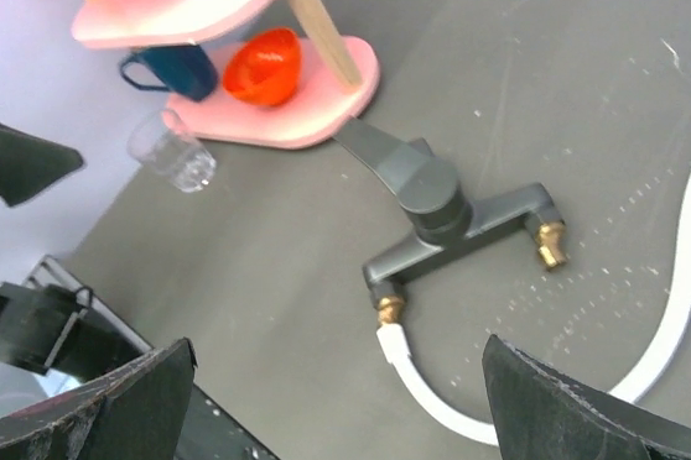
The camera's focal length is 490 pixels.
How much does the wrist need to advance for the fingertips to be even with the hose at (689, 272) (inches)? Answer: roughly 5.6 in
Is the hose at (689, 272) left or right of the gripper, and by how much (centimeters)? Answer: right 24.4 cm
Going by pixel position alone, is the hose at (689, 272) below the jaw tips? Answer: no
